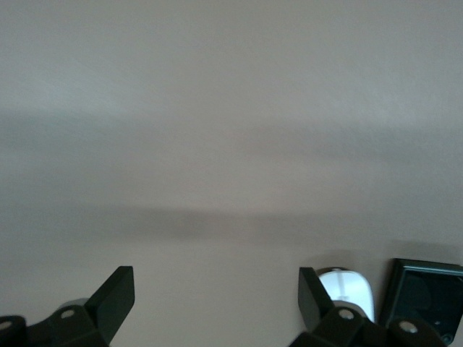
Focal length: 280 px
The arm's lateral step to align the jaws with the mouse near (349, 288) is 11.8 cm right.
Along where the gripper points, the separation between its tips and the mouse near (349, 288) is 9.3 cm.
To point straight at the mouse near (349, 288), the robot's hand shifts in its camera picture down.
